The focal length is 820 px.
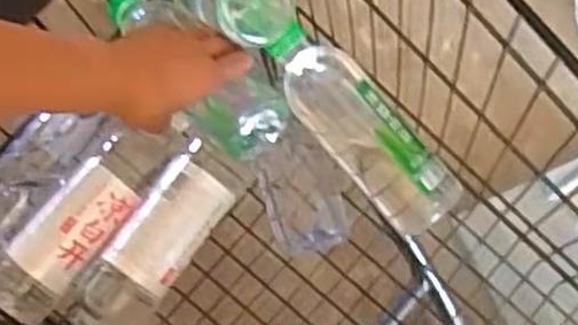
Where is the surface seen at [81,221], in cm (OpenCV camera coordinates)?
(-17.0, 4.8, 67.7)

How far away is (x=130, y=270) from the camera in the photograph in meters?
0.664

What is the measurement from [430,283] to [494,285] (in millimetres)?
52

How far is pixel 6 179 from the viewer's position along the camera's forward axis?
0.705 m

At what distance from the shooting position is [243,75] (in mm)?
637

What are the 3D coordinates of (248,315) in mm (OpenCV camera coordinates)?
(-35, 130, 702)

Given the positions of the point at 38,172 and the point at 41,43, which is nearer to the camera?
the point at 41,43

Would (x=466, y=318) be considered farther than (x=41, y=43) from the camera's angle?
Yes

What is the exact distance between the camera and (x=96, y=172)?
2.289ft

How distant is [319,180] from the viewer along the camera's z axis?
2.322ft

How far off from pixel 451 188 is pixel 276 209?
0.151 m

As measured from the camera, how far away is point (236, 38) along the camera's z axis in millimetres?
626

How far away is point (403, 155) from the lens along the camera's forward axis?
2.138ft

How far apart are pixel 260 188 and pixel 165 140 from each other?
93 mm

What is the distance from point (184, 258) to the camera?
2.229 feet

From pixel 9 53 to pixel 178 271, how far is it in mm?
283

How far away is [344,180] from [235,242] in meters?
0.110

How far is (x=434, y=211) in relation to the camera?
662mm

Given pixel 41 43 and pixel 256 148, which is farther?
pixel 256 148

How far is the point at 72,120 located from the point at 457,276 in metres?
0.368

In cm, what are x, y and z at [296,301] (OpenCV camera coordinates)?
(0.6, 11.8, 70.0)
